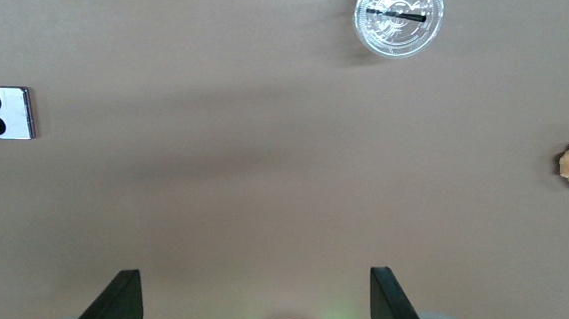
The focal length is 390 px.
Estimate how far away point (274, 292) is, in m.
0.701
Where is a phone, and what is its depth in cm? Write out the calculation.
Position in the image: (6, 113)
Edges: (7, 86), (7, 139)
Size in pixels = 139 - 86 = 53 px
True size ≈ 8.8 cm
Distance = focal length · true size / size in pixels = 390 · 8.8 / 53 = 64.8 cm
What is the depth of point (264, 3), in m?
0.568
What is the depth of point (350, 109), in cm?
60.5
